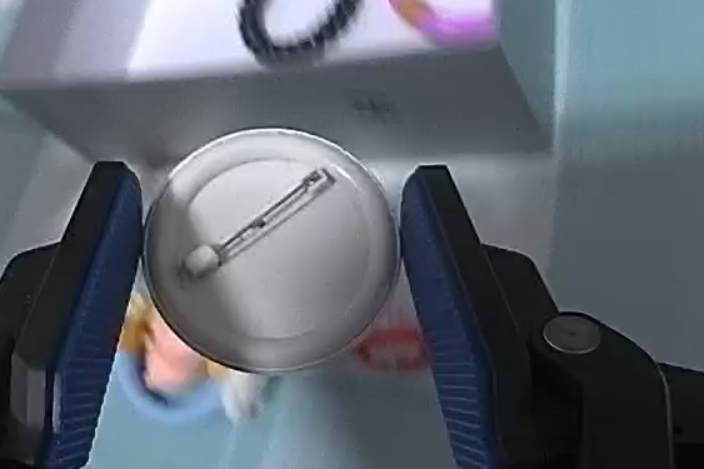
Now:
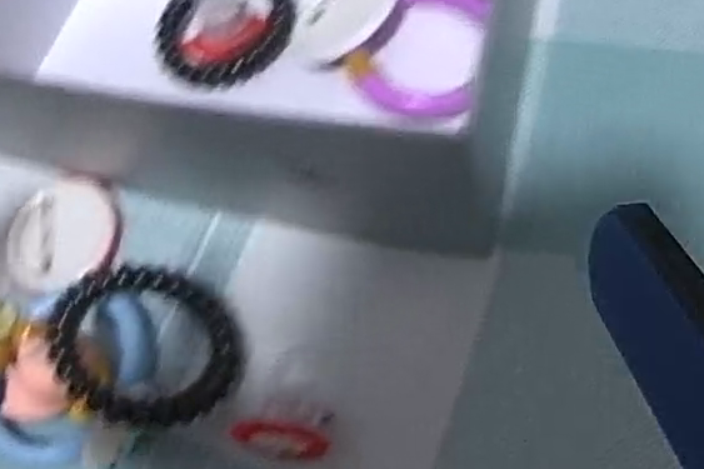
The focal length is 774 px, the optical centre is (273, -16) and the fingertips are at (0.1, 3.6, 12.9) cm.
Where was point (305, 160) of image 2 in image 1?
[366, 94]
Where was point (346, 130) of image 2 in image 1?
[402, 61]
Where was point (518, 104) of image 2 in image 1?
[554, 11]
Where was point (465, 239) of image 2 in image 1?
[525, 137]
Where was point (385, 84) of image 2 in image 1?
[434, 18]
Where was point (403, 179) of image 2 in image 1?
[454, 94]
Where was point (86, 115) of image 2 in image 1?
[178, 101]
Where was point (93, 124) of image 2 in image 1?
[184, 109]
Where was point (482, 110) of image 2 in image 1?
[507, 19]
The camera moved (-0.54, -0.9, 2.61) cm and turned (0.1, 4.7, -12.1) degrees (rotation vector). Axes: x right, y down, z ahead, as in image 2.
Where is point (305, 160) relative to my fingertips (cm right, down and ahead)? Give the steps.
In image 1: (366, 94)
Lens distortion: small
Corrected for the turn = (366, 94) rotated by (-0.1, -4.7, 12.1) degrees = (277, 105)
Parallax in y = 105 - 160 = -55 px
Pixels from centre = 105 - (-16) = 121 px
Depth = (focal length × move down - pixels from centre × move ahead) / parallax = (774 × (-0.9) - 121 × 2.61) / (-55) = (-696.6 - 315.81) / (-55) = -1012.41 / (-55) = 18.4 cm
Right of the camera = (x - centre x) × depth / focal length = (305 - 273) × 18.4 / 774 = 0.8 cm
Down from the camera = (y - centre y) × depth / focal length = (160 - (-16)) × 18.4 / 774 = 4.2 cm
From the fingertips = (right, down, depth) - fingertips = (0.8, 4.2, 18.4) - (0.1, 3.6, 12.9) = (0.7, 0.6, 5.5) cm
Between the fingers? no
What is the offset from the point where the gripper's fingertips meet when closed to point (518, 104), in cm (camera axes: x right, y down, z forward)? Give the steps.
In image 1: (554, 11)
Lens distortion: small
Corrected for the turn = (554, 11) rotated by (-0.1, -4.7, 12.1) degrees = (473, 62)
Parallax in x = 473 - 518 = -45 px
Pixels from centre = 473 - 273 = 200 px
Depth = (focal length × move right - pixels from centre × move ahead) / parallax = (774 × (-0.54) - 200 × 2.61) / (-45) = (-417.96 - 522) / (-45) = -939.96 / (-45) = 20.9 cm
Right of the camera ≈ 6.9 cm
Down from the camera ≈ 3.4 cm
From the fingertips = (right, down, depth) - fingertips = (6.9, 3.4, 20.9) - (0.1, 3.6, 12.9) = (6.8, -0.2, 8.0) cm
Between the fingers? no
